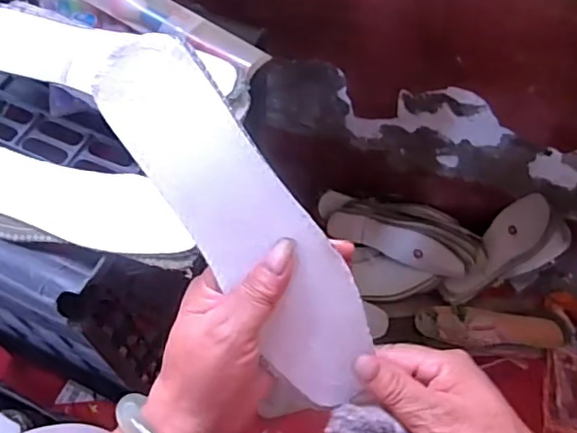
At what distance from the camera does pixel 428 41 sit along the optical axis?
0.665 m

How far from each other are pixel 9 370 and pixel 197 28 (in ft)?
2.064

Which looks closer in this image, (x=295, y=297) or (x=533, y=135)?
(x=295, y=297)

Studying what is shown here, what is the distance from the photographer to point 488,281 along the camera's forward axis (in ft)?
3.024

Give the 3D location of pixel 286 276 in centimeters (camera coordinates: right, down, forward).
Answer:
(-0.1, 3.1, 29.3)

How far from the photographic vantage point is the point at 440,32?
649 millimetres

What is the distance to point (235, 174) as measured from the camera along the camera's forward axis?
28.4 centimetres

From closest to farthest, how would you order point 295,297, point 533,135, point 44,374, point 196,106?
point 196,106 < point 295,297 < point 533,135 < point 44,374

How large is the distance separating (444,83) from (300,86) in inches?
8.01

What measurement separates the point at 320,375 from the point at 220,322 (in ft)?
0.252

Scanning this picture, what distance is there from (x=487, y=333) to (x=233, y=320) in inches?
27.70

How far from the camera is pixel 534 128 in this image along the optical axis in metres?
0.736

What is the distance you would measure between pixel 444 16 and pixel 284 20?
19.4cm

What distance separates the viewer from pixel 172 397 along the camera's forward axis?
0.937 ft

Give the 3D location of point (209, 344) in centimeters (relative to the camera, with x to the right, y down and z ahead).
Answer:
(-3.9, 6.3, 27.7)

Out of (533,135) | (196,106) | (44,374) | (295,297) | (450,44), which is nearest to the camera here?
(196,106)

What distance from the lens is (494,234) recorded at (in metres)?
0.910

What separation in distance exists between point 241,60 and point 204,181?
0.267m

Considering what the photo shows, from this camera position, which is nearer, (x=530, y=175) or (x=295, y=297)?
(x=295, y=297)

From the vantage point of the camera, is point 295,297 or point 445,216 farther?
point 445,216

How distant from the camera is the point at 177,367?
28.4 centimetres

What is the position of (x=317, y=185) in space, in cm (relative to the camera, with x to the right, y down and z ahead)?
(4.9, -5.2, 95.8)

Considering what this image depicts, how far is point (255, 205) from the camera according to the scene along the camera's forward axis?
290 millimetres
